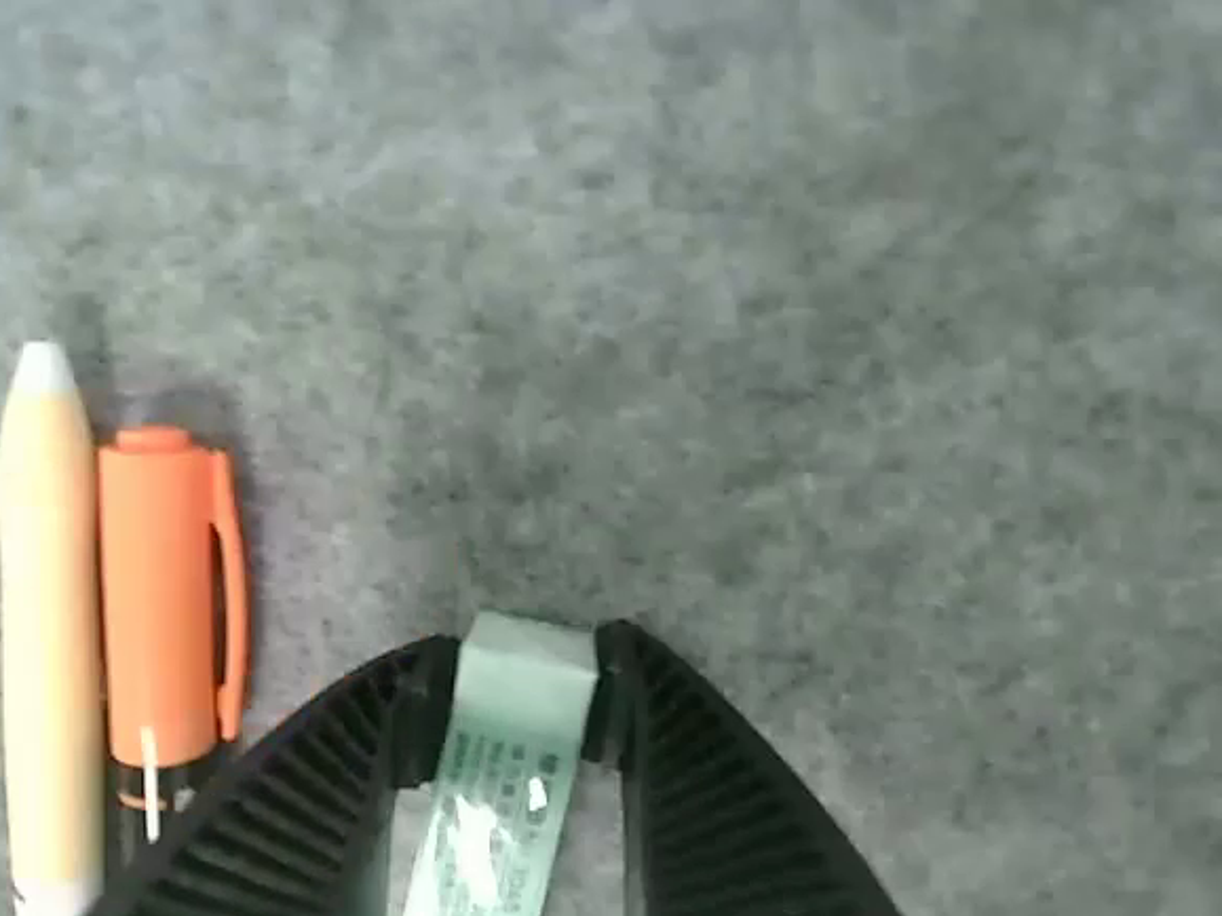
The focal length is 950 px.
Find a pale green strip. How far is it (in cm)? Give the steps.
Position in the image: (492, 822)
Edge pixels: (430, 810), (558, 838)
Size in the image = √((558 - 430)² + (838 - 810)²) = 131 px
Physical size ≈ 1.6 cm
Depth = focal length × physical size / size in the image = 950 × 1.6 / 131 = 11.6 cm
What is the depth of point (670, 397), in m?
0.115
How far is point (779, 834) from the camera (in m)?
0.091
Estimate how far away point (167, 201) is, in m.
0.115
